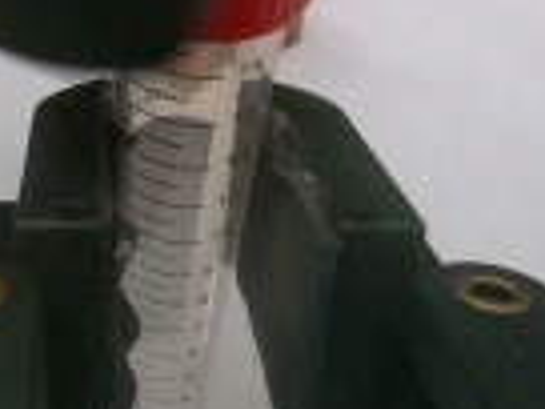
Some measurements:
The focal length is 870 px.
Prompt: From where the camera stands, is the red-capped tube at pixel (206, 174) or point (530, 218) closer?
Response: red-capped tube at pixel (206, 174)

Prompt: So how far away from us is point (334, 78) in this picture (centimetres)? Number only.
Response: 38.2

Prompt: How much distance separates the camera from point (178, 150) (centimetres)? Number only.
Response: 7.7

Prompt: the camera and point (350, 30) less than 20 cm apart? Answer yes or no.
Response: no

Prompt: The red-capped tube at pixel (206, 174) and point (334, 78): distance (centimetres)? Number only.
Response: 30.8

Prompt: how far away is point (290, 46) from the camera in this shot
Answer in centimetres. Number only.
Response: 39.6

